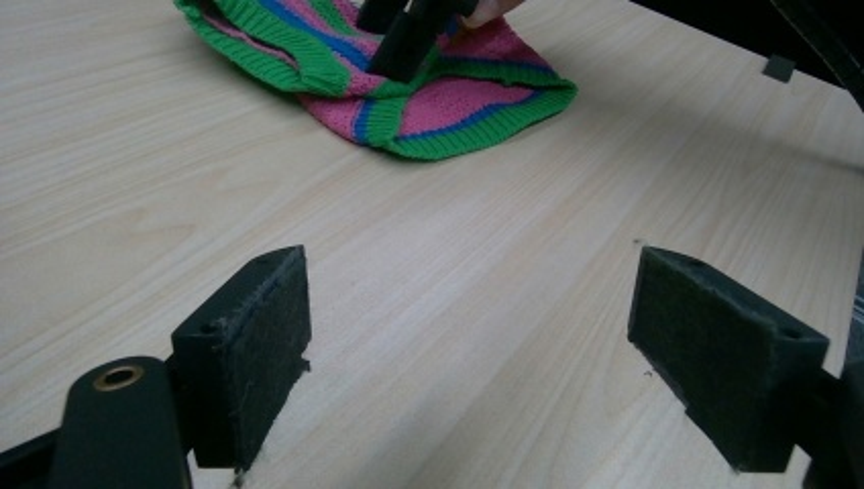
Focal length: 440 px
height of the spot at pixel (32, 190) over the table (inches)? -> It's 0.0 in up.
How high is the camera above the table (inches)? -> It's 5.8 in up.
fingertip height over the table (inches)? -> The tips are 2.3 in up.
